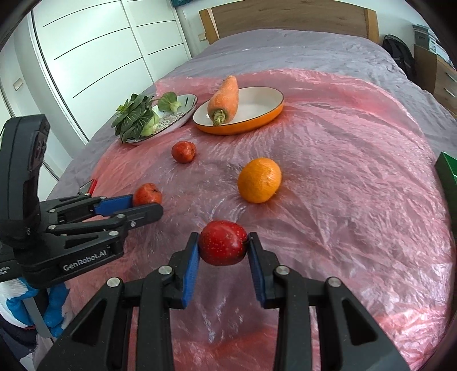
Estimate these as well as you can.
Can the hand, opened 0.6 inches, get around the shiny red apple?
Nope.
